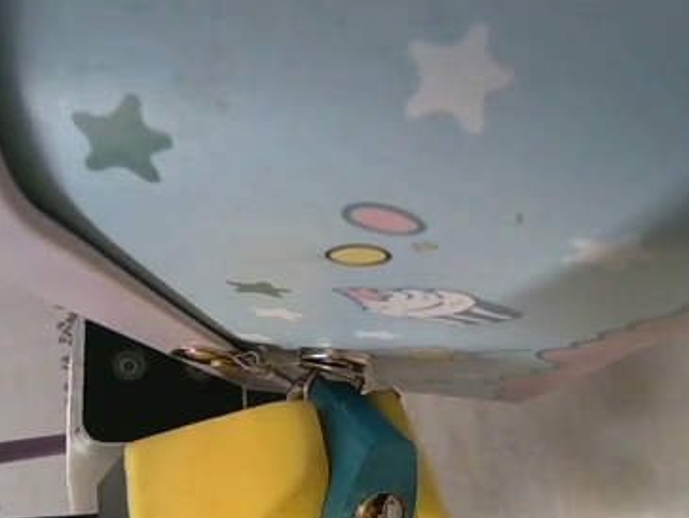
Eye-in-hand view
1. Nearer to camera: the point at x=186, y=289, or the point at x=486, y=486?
point at x=186, y=289
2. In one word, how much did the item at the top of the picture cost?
Unknown
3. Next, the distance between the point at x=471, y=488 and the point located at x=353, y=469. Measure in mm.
258
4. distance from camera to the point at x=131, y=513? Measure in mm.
117
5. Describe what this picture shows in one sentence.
A close-up of a pale blue surface decorated with stars and a cupcake, with metal loops and yellow and teal parts below it.
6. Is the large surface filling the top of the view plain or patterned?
Patterned
